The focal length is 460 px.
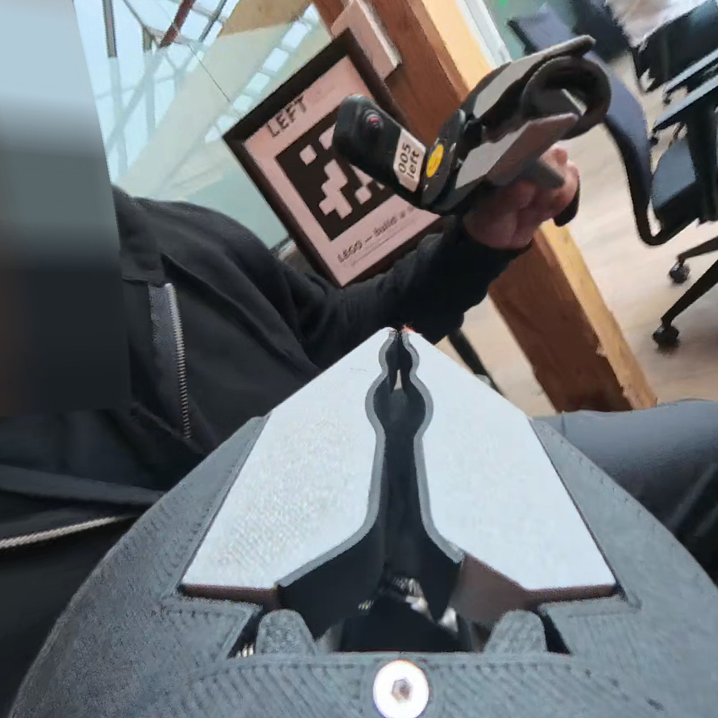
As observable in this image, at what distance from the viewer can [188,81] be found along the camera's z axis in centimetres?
258.2

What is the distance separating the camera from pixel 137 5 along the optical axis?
9.451 feet

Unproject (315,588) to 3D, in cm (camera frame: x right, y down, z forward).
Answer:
(-0.6, 3.4, 6.6)

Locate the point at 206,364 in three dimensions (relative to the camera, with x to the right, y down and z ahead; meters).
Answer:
(-0.109, 0.006, 0.351)

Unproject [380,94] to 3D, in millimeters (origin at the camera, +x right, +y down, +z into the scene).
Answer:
(39, -384, 688)

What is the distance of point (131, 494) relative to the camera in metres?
0.274

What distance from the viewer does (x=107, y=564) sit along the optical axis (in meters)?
0.069

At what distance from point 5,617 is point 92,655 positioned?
22.5cm

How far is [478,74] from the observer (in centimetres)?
88.2

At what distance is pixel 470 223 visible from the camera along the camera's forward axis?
39.0 centimetres

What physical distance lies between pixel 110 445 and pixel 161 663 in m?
0.263

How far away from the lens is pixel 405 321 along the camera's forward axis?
1.653 ft

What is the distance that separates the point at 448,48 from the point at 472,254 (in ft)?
1.975

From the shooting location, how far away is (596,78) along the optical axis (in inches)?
9.79

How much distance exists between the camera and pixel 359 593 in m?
0.075
